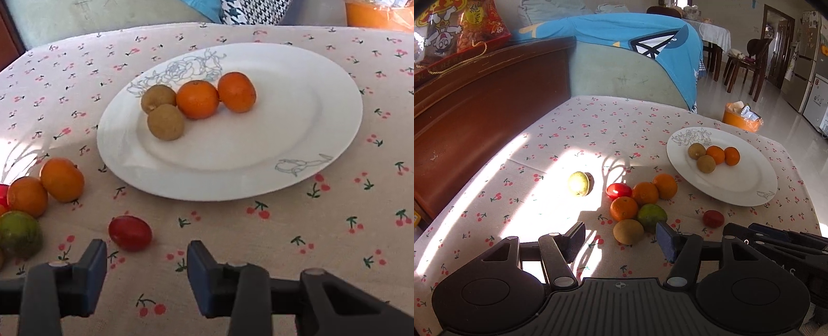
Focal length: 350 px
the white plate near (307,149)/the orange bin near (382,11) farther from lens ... orange bin
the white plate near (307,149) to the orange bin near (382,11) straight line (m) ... 0.594
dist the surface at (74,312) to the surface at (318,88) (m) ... 0.248
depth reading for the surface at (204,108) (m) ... 0.267
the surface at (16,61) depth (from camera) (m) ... 0.484
